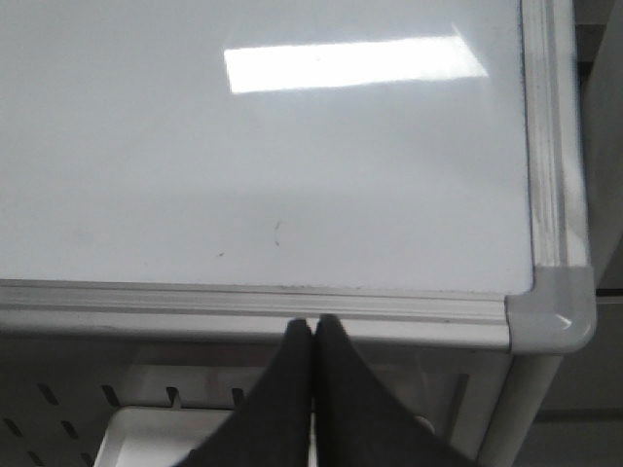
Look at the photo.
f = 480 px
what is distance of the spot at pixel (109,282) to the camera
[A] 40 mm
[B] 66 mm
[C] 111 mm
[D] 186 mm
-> [D]
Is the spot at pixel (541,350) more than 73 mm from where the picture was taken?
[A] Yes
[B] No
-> [A]
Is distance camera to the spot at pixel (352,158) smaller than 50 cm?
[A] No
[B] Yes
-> [B]
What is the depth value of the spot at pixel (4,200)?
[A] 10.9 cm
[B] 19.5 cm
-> [B]
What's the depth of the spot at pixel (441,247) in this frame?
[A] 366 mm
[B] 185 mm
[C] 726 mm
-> [B]
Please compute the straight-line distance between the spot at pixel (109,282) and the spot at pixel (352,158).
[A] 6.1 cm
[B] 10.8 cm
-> [B]
